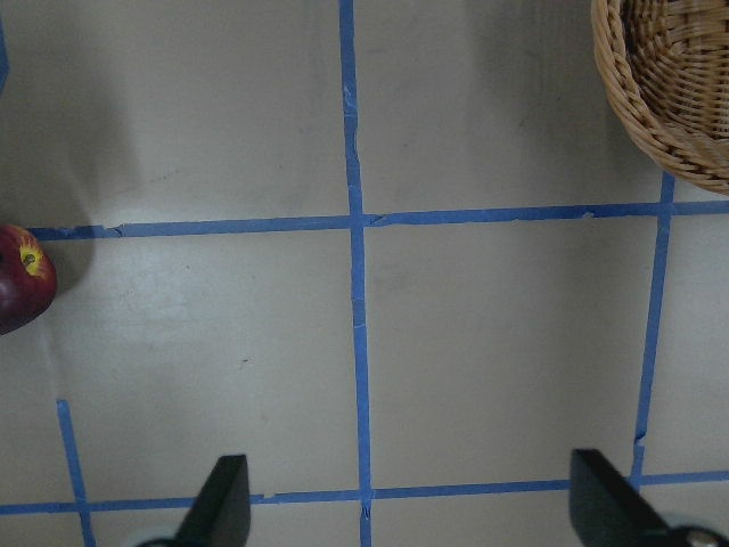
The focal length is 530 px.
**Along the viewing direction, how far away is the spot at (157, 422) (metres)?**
Close to 0.438m.

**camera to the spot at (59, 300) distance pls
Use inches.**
Maybe 16.1in.

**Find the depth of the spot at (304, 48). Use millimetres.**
Roughly 368mm from the viewpoint.

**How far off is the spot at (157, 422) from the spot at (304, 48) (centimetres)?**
31.6cm

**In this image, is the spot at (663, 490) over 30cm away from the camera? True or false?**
true

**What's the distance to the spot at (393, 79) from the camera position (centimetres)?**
37.4cm or so.

